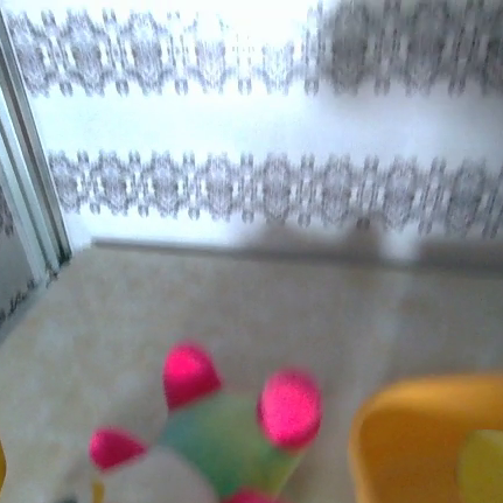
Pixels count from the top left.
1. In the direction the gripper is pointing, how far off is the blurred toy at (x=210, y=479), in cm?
10
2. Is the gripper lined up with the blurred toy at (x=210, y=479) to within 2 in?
No
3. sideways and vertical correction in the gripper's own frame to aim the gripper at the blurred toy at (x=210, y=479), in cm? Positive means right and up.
(-1, -12)
